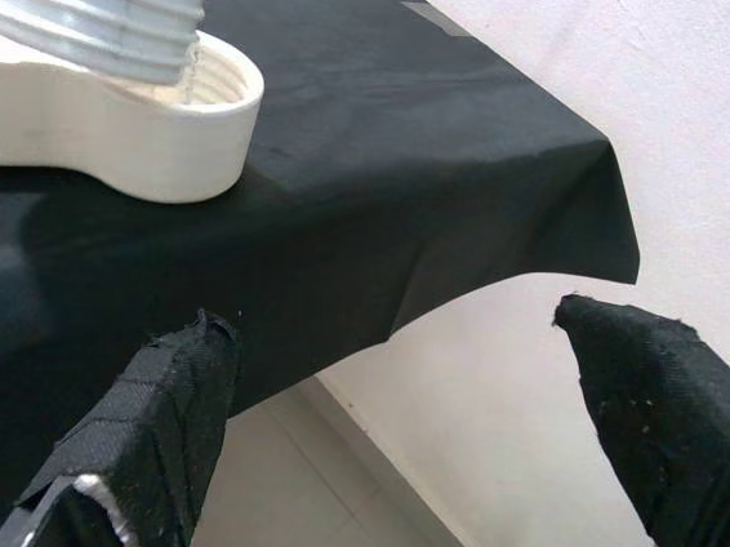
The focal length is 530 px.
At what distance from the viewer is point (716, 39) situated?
382 mm

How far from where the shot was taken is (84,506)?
61mm

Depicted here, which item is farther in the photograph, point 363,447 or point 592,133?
point 363,447

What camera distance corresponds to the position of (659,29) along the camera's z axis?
40.2cm

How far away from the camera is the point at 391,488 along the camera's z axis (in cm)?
89.3

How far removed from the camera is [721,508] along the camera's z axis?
0.218ft

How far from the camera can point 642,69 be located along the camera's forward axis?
0.418 metres

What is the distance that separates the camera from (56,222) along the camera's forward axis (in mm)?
173

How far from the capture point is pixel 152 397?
0.235ft

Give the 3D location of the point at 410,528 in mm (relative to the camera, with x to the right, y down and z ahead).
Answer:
(76, 421, 867)

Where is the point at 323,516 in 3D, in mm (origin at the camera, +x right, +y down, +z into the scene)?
(-66, 383, 829)

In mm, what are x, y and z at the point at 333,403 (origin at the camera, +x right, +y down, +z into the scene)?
(-54, 222, 900)

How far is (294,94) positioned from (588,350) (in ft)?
0.788

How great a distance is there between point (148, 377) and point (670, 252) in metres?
0.476

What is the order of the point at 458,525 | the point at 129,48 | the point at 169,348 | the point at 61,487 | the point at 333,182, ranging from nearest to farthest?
the point at 61,487 → the point at 169,348 → the point at 129,48 → the point at 333,182 → the point at 458,525

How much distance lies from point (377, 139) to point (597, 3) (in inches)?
10.67

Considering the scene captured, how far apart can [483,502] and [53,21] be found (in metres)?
0.802

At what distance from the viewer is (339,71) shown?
0.334 metres

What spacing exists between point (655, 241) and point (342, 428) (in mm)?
618

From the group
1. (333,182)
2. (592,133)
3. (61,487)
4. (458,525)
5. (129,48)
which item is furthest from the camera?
(458,525)

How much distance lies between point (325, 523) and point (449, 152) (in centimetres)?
70.3

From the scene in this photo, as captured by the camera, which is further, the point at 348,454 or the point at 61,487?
the point at 348,454

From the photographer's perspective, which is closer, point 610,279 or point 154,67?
point 154,67
